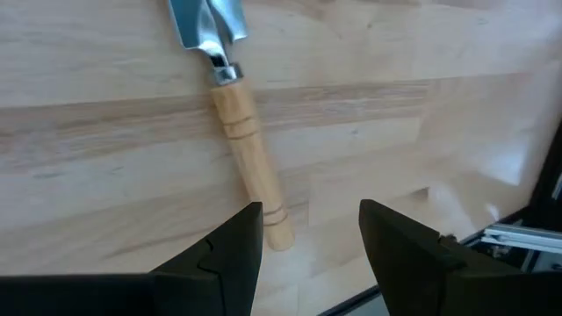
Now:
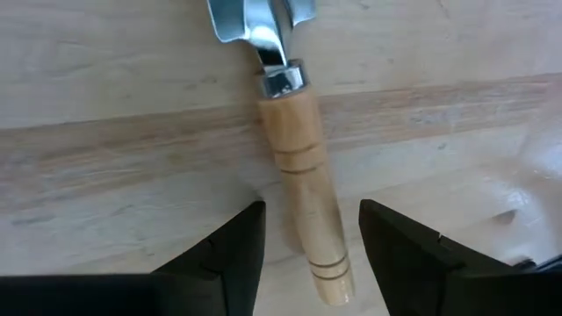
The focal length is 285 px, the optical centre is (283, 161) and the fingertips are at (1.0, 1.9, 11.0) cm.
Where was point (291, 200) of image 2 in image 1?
[238, 160]
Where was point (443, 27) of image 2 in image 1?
[338, 44]
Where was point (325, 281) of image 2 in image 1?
[268, 227]
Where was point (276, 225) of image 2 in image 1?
[230, 189]
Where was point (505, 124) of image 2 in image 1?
[401, 116]
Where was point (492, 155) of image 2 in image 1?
[396, 140]
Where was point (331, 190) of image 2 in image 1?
[268, 157]
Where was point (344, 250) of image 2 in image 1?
[281, 201]
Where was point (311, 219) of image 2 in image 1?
[251, 173]
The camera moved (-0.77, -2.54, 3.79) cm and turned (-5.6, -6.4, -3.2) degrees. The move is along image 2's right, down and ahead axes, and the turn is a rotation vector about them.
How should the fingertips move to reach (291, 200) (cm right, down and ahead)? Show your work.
In image 1: (238, 160)
Lens distortion: small
Without the rotation = (238, 160) rotated by (5.6, 6.4, 3.2) degrees = (271, 131)
Parallax in y = 131 − 200 = -69 px
Pixels from centre = 131 − 161 = -30 px
Depth = (focal length × move down − pixels from centre × move ahead) ÷ parallax = (285 × (-2.54) − (-30) × 3.79) ÷ (-69) = (-723.9 − (-113.7)) ÷ (-69) = -610.2 ÷ (-69) = 8.8 cm
Right of the camera = (x − centre x) × depth ÷ focal length = (291 − 283) × 8.8 ÷ 285 = 0.2 cm
Down from the camera = (y − centre y) × depth ÷ focal length = (200 − 161) × 8.8 ÷ 285 = 1.2 cm
Offset = (right, down, depth) − fingertips = (0.2, 1.2, 8.8) − (1.0, 1.9, 11.0) = (-0.8, -0.7, -2.2) cm
Between the fingers? maybe
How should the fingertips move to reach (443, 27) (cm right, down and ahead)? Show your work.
In image 1: (338, 44)
Lens distortion: small
Without the rotation = (338, 44) rotated by (5.6, 6.4, 3.2) degrees = (383, 10)
Parallax in x = 383 − 443 = -60 px
Pixels from centre = 383 − 283 = 100 px
Depth = (focal length × move right − pixels from centre × move ahead) ÷ parallax = (285 × (-0.77) − 100 × 3.79) ÷ (-60) = (-219.45 − 379) ÷ (-60) = -598.45 ÷ (-60) = 10.0 cm
Right of the camera = (x − centre x) × depth ÷ focal length = (443 − 283) × 10.0 ÷ 285 = 5.6 cm
Down from the camera = (y − centre y) × depth ÷ focal length = (27 − 161) × 10.0 ÷ 285 = -4.7 cm
Offset = (right, down, depth) − fingertips = (5.6, -4.7, 10.0) − (1.0, 1.9, 11.0) = (4.6, -6.6, -1.0) cm
Between the fingers? no
